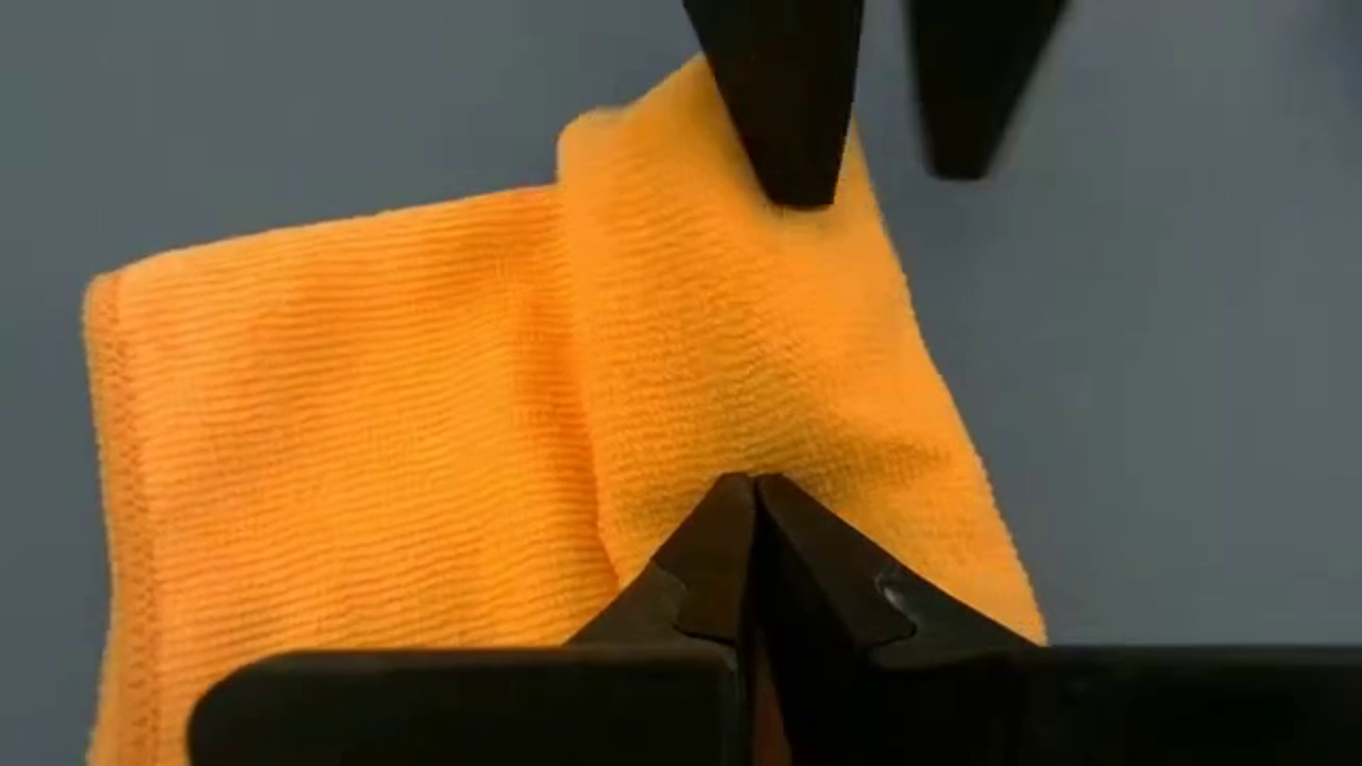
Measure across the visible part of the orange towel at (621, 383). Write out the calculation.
Actual size ~ 13.9 cm
Opposite edges: (102, 459), (919, 341)
Apparent size = sqrt((919 - 102)**2 + (459 - 341)**2) = 825 px
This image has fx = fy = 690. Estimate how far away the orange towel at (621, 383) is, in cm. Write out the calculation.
Distance from the camera = focal length * actual size / apparent size = 690 * 13.9 / 825 = 11.6 cm
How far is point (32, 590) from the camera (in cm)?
10.7
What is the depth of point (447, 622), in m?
0.112
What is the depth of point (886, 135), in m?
0.160
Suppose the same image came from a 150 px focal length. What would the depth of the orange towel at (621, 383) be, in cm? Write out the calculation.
Distance from the camera = focal length * actual size / apparent size = 150 * 13.9 / 825 = 2.5 cm
